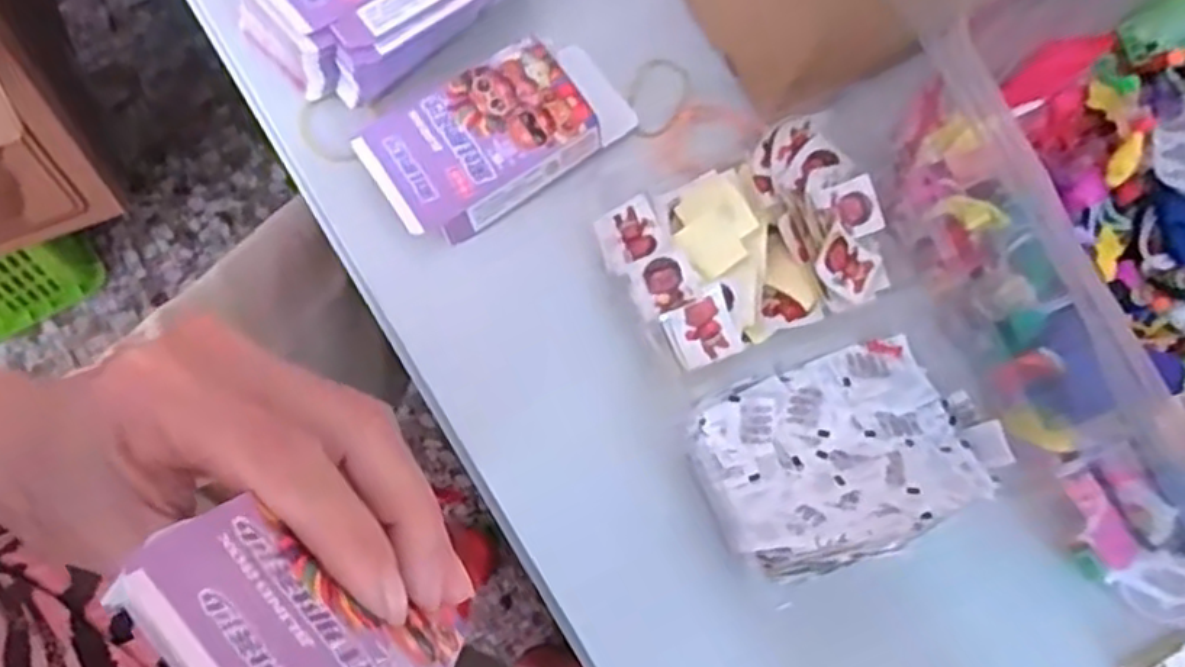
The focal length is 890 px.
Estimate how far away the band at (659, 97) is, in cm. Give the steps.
Opposite edges: (655, 58), (655, 137)
Actual span ≈ 4.5 cm
Apparent span = 137 - 58 = 79 px
Distance = focal length · actual span / apparent span = 890 · 4.5 / 79 = 50.7 cm
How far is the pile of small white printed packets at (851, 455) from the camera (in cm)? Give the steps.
Opposite edges: (721, 525), (997, 421)
Actual span ≈ 14.9 cm
Apparent span = √((997 - 721)² + (525 - 421)²) = 295 px
Distance = focal length · actual span / apparent span = 890 · 14.9 / 295 = 45.0 cm
